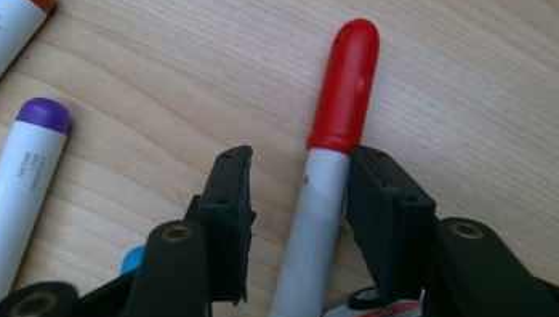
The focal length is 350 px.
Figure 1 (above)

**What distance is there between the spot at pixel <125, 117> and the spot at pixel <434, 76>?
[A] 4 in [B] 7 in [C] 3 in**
A

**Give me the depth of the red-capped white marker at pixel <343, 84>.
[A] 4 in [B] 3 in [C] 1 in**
A

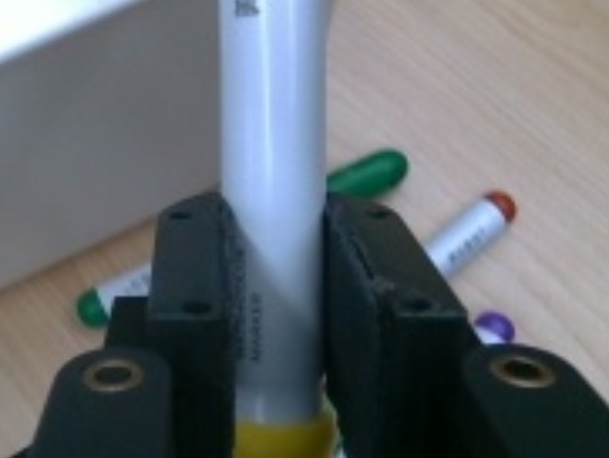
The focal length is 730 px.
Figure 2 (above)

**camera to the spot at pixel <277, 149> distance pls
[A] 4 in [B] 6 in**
A

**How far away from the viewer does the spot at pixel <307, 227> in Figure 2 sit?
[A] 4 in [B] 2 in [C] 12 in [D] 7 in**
A

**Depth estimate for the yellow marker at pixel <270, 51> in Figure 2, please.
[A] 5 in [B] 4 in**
B

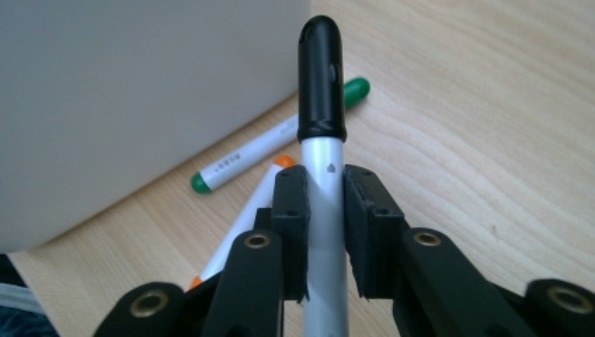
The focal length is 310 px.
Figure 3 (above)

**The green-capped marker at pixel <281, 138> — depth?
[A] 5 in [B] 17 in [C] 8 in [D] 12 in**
C

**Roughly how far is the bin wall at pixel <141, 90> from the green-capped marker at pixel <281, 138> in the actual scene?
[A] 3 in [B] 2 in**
A

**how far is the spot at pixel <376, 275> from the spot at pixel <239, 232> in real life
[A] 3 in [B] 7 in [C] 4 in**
C

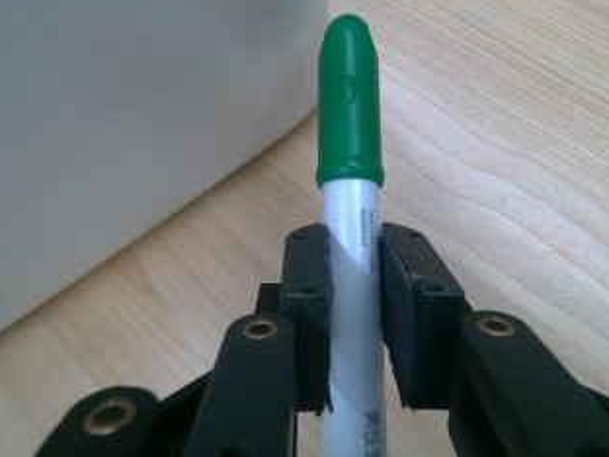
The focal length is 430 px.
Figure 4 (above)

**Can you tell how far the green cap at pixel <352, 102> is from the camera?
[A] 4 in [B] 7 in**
A

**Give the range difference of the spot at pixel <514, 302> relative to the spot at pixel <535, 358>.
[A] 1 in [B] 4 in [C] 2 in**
B

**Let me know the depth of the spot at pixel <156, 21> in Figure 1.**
5 in

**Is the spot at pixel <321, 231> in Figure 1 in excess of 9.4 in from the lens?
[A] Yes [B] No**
B

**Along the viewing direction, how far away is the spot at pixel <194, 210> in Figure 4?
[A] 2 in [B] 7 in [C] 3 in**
B

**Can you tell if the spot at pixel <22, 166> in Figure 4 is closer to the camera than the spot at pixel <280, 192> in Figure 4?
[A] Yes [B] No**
A

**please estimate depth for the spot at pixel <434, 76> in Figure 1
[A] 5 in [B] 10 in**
A

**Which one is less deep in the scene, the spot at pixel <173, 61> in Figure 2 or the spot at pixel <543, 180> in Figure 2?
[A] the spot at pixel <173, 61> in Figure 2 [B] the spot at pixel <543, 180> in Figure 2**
A

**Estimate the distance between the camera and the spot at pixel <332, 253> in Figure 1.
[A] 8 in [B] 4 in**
B

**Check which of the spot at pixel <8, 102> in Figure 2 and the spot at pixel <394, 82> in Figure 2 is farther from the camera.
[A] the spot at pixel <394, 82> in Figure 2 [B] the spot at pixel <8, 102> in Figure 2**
A

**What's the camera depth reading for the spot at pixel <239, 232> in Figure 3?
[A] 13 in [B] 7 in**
B

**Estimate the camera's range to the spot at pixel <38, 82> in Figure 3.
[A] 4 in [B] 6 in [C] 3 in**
A

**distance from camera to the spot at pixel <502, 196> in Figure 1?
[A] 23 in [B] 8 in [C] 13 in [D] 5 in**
D

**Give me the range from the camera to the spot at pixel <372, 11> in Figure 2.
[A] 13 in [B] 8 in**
A

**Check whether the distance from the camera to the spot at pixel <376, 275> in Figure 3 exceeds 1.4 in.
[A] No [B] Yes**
B

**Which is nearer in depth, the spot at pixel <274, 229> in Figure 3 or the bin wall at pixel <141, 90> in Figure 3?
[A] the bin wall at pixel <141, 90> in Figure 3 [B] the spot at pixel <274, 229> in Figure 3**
B

